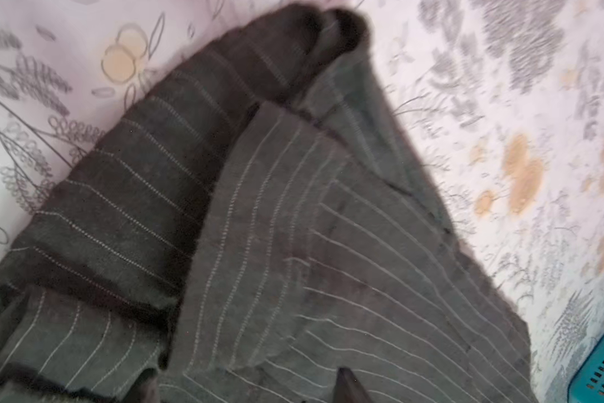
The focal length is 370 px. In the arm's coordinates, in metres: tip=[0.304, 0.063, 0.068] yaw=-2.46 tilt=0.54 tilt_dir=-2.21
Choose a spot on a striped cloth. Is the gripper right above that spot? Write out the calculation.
Striped cloth: at (240, 251)
Where the gripper would land: (190, 300)
Gap right in the picture ≈ 0.020 m
Gap up in the picture ≈ 0.009 m
Picture right, in the arm's axes = (cos(yaw), sin(yaw)) = (cos(-2.46), sin(-2.46)) = (-0.777, -0.630)
Picture up, in the arm's axes = (-sin(yaw), cos(yaw)) = (0.630, -0.777)
Move = gap right × picture right + gap up × picture up = 0.020 × (-0.777, -0.630) + 0.009 × (0.630, -0.777) = (-0.010, -0.020) m
Target = tip + move = (0.304, 0.063) + (-0.010, -0.020) = (0.294, 0.043) m
Distance to move = √((-0.010)² + (-0.020)²) = 0.022 m
Lined up (within 0.02 m)? 0.022 ≥ 0.02, so no
